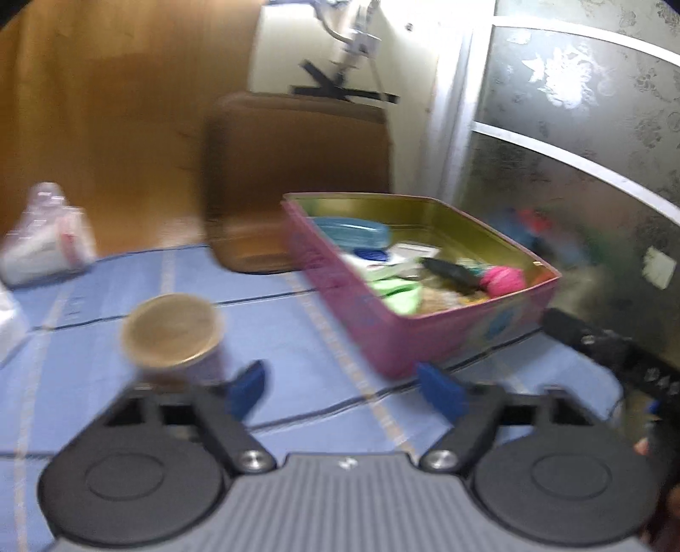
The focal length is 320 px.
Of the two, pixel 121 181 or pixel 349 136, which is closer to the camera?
pixel 121 181

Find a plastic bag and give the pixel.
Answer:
(47,238)

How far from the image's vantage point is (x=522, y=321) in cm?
32.2

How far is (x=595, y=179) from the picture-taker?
1.299ft

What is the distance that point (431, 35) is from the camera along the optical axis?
49.2 cm

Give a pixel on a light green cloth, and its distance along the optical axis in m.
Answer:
[398,293], 0.331 m

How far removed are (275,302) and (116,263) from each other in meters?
0.253

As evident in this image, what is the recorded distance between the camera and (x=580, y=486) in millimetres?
42

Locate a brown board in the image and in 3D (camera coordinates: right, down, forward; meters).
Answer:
(298, 178), at (-0.089, -0.187, 0.501)

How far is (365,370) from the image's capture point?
0.891 ft

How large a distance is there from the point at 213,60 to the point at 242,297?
0.368 m

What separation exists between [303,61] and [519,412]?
1.832 feet

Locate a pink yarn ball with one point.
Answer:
[504,278]

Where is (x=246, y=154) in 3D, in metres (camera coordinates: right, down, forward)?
(-0.164, -0.212, 0.439)

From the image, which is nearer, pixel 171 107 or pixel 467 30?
pixel 171 107

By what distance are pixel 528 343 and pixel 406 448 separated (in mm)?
227

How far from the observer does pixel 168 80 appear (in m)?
0.333

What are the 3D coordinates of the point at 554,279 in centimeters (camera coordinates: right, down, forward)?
(25.3, -1.4, 33.4)

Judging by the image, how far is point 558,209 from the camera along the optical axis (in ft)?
1.535

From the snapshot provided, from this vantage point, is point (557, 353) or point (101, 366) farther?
point (557, 353)

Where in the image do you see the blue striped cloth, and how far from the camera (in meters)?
(298, 374), 0.256 meters

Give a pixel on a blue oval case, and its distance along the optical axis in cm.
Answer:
(353, 234), 40.0 cm

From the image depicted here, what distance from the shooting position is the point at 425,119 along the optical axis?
0.598m
